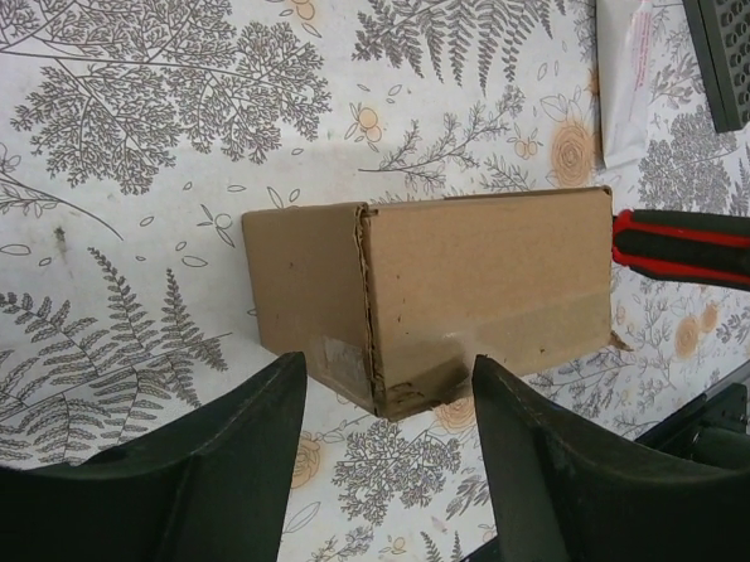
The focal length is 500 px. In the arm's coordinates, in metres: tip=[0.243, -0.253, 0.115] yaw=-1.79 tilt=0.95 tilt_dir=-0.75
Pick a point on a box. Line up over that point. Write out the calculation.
Box: pixel (391, 295)
Spot straight below the gripper: (389, 366)
Offset right in the picture ≈ -0.006 m
Offset up in the picture ≈ 0.022 m
Picture right, in the arm's axes = (cos(yaw), sin(yaw)) = (cos(-1.79), sin(-1.79)) = (-0.217, -0.976)
Picture up, in the arm's axes = (-sin(yaw), cos(yaw)) = (0.976, -0.217)
Move = offset right · picture right + offset up · picture up = -0.006 · (-0.217, -0.976) + 0.022 · (0.976, -0.217) = (0.023, 0.001) m
Target = tip + move = (0.243, -0.253) + (0.023, 0.001) = (0.266, -0.252) m
Length of the move = √(0.023² + 0.001²) = 0.023 m
Lined up to begin with (within 0.02 m)? 0.023 ≥ 0.02, so no
